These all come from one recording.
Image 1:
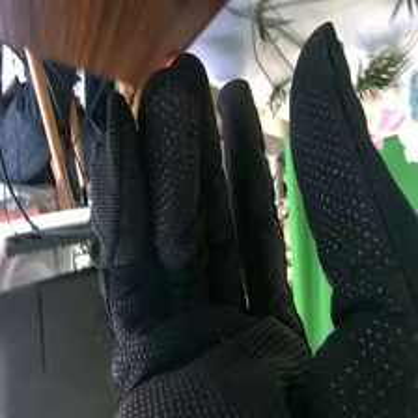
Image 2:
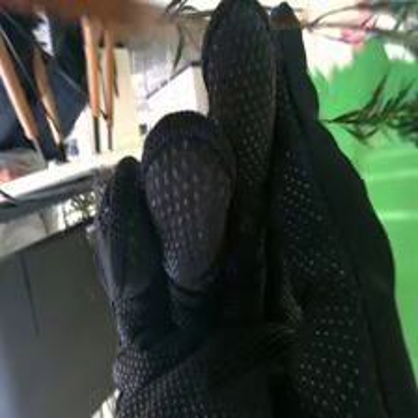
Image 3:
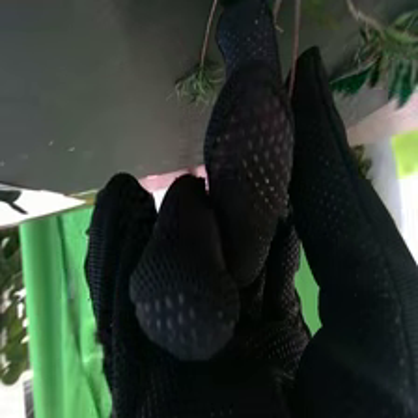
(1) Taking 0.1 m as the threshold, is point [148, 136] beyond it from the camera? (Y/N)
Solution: Y
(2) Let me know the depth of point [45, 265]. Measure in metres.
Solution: roughly 1.222 m
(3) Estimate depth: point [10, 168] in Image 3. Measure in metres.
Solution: roughly 0.188 m
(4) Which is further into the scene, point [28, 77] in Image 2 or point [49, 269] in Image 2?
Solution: point [28, 77] in Image 2
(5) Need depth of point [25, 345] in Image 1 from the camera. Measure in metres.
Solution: roughly 0.514 m
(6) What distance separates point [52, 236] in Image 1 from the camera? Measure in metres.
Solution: roughly 0.617 m
